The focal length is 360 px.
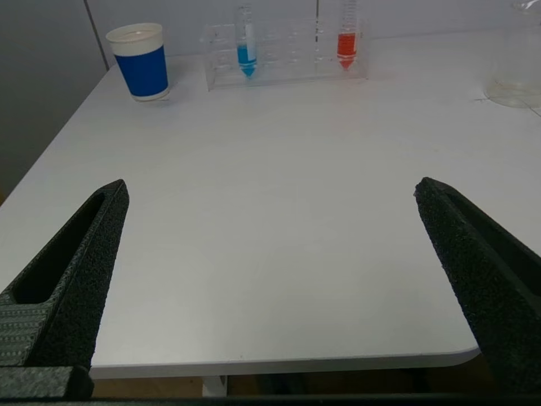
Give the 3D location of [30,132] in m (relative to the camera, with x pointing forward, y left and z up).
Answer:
(0.854, 0.594, 0.173)

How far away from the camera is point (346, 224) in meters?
0.317

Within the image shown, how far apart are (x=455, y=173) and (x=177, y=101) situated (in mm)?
374

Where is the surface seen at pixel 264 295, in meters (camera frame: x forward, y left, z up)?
(0.267, 0.005, -0.068)

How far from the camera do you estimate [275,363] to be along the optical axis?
0.758ft

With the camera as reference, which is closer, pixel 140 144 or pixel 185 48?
pixel 140 144

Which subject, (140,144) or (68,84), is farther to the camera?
(68,84)

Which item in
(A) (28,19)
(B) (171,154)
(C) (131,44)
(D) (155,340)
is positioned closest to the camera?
(D) (155,340)

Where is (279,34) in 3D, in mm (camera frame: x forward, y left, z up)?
(671, -16, 313)

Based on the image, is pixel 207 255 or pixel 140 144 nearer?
pixel 207 255

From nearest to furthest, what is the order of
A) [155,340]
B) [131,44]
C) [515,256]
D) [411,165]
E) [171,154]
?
1. [515,256]
2. [155,340]
3. [411,165]
4. [171,154]
5. [131,44]

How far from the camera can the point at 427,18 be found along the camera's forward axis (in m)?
0.662

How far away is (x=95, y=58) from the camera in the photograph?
728 mm

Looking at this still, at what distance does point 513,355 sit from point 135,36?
56.7cm

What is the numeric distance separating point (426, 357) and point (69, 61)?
82.1cm

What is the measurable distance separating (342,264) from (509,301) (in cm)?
20.5

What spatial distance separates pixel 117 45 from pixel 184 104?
11.6 cm

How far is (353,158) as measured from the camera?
389 mm

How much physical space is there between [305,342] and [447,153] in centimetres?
25.9

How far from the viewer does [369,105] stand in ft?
1.559

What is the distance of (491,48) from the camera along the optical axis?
60.3cm

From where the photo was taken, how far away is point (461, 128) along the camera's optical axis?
41.9 centimetres

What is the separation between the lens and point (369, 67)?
22.47 inches
